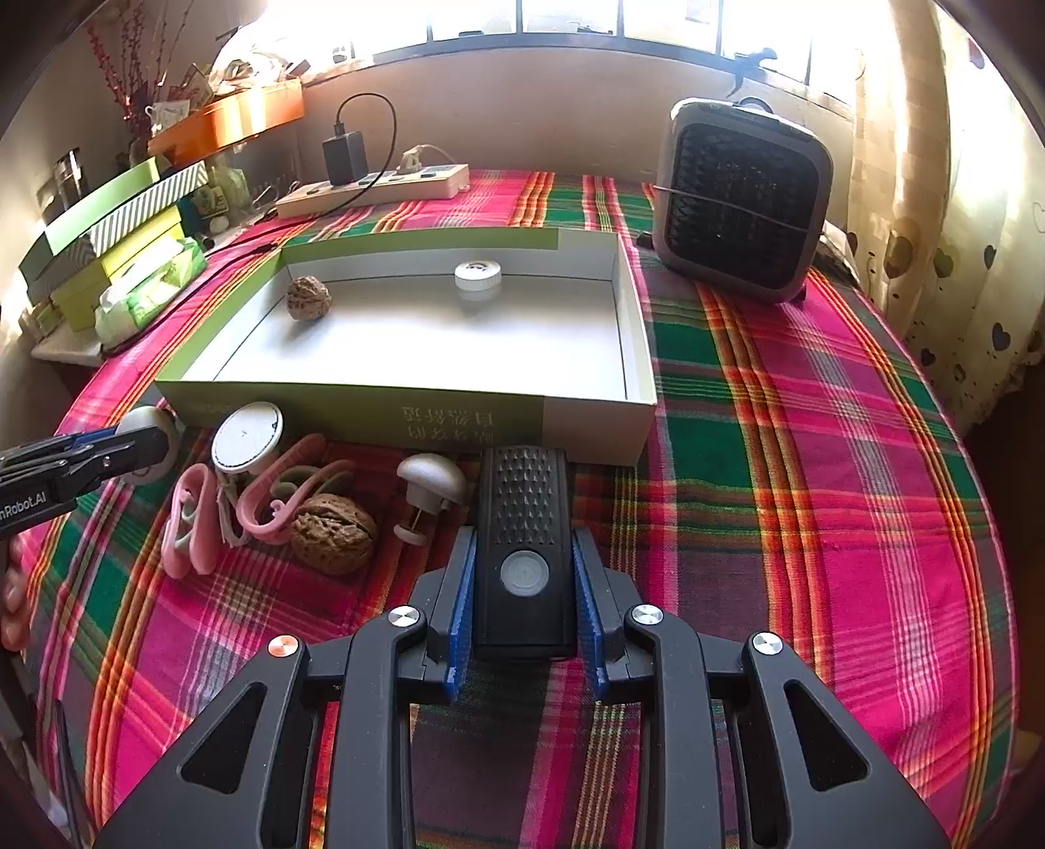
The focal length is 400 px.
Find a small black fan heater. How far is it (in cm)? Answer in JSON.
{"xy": [741, 199], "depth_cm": 19.0}
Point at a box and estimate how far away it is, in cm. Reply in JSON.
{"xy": [418, 418], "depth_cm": 14.2}
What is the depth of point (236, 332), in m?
0.207
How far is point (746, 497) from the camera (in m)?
0.144
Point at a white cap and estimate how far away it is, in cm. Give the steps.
Pixel: (478, 274)
Opposite edges: (454, 276), (501, 274)
Span in pixels = sqrt((501 - 454)^2 + (276 - 274)^2) = 47 px
Real span: about 2.6 cm
Depth = focal length * real span / span in pixels = 400 * 2.6 / 47 = 22.1 cm
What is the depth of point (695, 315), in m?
0.225
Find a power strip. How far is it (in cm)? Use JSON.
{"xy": [375, 189], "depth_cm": 37.7}
